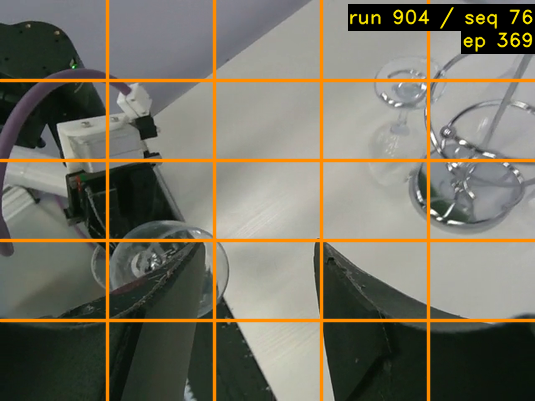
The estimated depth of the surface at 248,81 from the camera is 28.7 in.
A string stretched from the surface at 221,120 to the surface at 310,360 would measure 19.6 in.
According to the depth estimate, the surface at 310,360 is 19.2 in from the camera.
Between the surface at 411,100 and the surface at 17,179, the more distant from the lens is the surface at 17,179.
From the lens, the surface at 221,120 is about 28.0 in away.
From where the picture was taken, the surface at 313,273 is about 21.1 in away.
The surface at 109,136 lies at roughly 9.0 in from the camera.
